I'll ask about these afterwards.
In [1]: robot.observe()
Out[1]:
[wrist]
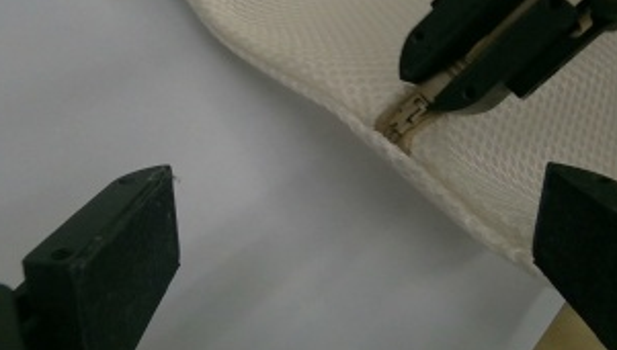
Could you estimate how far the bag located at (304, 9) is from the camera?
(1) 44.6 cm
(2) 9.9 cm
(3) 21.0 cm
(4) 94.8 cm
3
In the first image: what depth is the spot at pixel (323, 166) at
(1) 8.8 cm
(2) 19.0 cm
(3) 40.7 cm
2
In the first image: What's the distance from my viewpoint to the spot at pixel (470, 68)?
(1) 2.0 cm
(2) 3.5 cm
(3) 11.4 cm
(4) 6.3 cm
3
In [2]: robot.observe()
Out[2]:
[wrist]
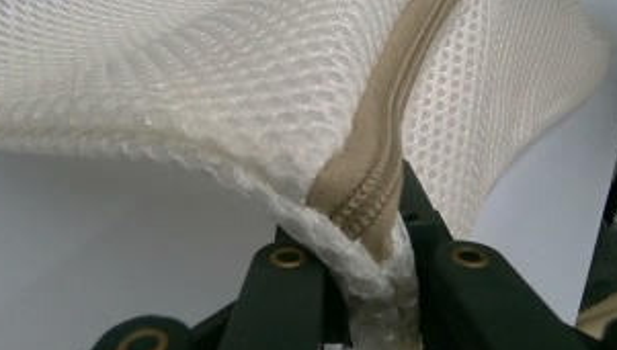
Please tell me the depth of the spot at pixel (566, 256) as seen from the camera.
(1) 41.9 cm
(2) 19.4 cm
2
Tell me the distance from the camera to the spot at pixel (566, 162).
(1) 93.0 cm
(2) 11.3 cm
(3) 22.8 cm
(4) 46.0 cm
3
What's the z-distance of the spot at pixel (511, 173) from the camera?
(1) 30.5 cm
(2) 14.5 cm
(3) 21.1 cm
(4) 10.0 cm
3
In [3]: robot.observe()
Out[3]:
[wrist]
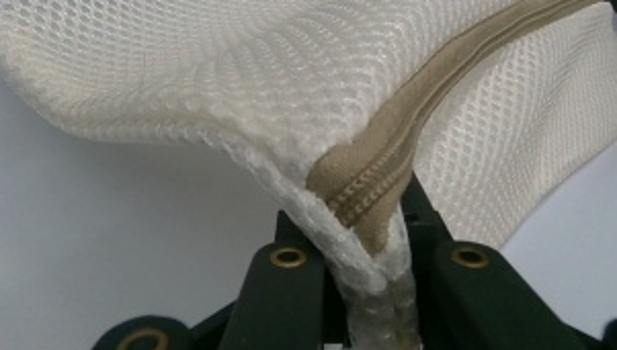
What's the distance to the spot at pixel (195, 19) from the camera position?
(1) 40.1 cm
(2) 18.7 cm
2
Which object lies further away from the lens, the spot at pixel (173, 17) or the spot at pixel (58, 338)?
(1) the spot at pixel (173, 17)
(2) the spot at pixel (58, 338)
1
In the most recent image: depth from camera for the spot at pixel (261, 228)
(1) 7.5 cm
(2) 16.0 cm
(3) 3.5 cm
2
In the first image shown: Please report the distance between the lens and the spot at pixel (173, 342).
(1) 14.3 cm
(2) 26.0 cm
1
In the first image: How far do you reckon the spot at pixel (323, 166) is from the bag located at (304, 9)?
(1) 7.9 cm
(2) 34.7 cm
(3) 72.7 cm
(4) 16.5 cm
1
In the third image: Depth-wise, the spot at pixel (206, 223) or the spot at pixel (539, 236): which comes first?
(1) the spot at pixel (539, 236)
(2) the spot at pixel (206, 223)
2
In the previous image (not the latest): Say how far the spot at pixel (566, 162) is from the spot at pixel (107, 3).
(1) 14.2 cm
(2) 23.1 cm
2
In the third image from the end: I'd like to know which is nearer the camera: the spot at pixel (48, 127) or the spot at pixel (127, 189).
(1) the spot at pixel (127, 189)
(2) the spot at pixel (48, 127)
1
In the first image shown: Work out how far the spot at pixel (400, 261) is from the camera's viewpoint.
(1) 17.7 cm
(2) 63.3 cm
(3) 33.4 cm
1
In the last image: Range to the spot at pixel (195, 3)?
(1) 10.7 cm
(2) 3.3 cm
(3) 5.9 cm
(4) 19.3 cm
4
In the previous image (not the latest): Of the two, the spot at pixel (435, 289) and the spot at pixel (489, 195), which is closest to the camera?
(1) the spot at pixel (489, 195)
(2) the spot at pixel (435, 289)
2
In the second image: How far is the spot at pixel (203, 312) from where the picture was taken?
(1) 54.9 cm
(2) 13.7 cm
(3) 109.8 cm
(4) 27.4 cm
2
